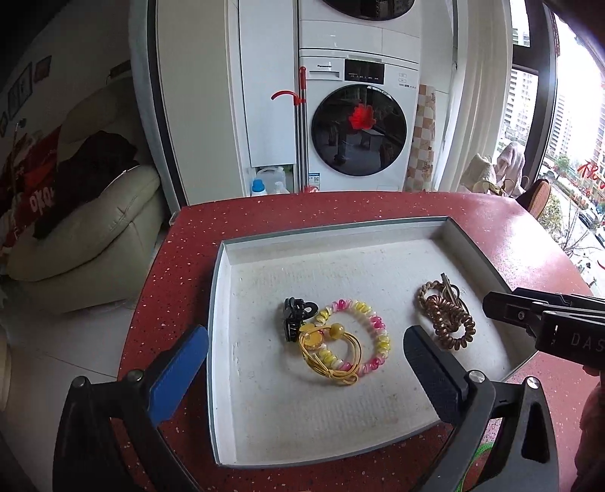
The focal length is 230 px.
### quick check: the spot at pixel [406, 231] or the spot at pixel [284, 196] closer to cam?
the spot at pixel [406, 231]

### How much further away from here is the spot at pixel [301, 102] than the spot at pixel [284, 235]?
about 19.2 in

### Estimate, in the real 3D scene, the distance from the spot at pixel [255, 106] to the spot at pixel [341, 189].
about 24.7 in

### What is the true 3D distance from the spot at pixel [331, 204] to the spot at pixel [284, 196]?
about 3.1 in

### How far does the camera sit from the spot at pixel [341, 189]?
about 47.8 in

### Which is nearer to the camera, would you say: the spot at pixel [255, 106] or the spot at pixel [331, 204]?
the spot at pixel [331, 204]

